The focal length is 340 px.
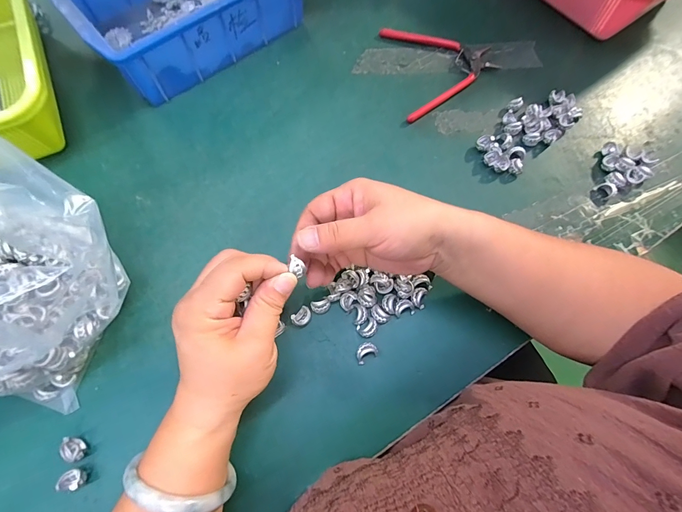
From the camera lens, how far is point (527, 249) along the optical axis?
24.2 cm

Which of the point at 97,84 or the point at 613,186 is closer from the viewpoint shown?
the point at 613,186

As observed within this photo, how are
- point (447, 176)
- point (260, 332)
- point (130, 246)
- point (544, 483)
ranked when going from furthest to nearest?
point (447, 176)
point (130, 246)
point (260, 332)
point (544, 483)

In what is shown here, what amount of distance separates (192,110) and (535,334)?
415mm

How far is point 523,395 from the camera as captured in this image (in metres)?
0.217

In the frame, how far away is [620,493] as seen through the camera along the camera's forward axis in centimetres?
14.7

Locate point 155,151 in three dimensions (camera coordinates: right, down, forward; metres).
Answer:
(-0.200, -0.112, 0.361)

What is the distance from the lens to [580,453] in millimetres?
165

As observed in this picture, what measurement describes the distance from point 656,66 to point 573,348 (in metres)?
0.387

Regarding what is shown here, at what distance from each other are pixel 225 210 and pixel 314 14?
294 mm

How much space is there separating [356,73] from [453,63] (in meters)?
0.119

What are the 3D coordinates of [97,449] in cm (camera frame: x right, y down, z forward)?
(-19.0, 15.1, 26.2)

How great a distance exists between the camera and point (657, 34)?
42.5 centimetres

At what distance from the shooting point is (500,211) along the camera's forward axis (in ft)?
1.128

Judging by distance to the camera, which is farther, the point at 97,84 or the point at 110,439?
the point at 97,84

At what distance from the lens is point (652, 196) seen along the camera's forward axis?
1.146ft

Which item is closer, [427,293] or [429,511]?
[429,511]

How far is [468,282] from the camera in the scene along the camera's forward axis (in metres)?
0.259

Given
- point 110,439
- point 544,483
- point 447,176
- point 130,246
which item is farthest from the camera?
point 447,176

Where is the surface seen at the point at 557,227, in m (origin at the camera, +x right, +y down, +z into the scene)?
(0.217, -0.029, 0.336)

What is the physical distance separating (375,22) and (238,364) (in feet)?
1.450

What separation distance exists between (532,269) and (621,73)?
1.135ft

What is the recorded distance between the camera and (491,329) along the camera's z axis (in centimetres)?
30.4
